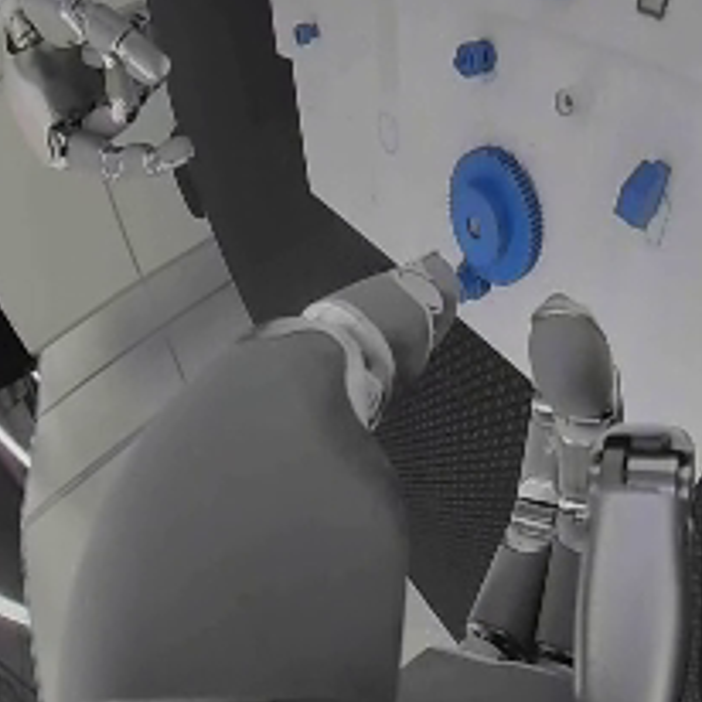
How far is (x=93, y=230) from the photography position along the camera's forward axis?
1.930 m

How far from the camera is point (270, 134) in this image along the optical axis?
20.74 inches

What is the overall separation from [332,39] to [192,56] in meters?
0.587

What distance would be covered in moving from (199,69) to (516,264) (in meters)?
0.719

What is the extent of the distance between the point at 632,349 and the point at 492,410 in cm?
14.0

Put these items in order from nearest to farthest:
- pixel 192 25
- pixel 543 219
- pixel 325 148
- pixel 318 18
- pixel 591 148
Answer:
pixel 591 148
pixel 543 219
pixel 318 18
pixel 325 148
pixel 192 25

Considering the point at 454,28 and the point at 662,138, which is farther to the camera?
the point at 454,28

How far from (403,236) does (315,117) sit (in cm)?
12.5

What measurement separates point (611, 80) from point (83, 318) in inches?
95.82

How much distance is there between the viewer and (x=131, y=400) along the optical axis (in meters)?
2.203

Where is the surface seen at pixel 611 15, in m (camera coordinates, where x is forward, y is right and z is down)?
(0.134, 0.088, -0.100)

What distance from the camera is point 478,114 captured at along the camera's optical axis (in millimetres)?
223

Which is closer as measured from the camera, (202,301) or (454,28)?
(454,28)

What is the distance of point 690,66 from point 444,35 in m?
0.134

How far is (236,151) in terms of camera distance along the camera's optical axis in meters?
0.698

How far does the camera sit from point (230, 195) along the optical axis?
0.846 meters

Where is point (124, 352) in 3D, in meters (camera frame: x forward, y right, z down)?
(2.448, -1.253, -0.007)

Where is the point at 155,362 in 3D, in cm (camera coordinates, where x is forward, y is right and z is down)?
(238.5, -103.9, 3.9)

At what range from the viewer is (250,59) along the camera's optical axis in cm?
50.5

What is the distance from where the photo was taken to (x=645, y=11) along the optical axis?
12.2 cm

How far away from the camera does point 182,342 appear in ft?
7.936

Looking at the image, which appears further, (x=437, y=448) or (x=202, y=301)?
(x=202, y=301)

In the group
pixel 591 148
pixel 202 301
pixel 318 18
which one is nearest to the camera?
pixel 591 148
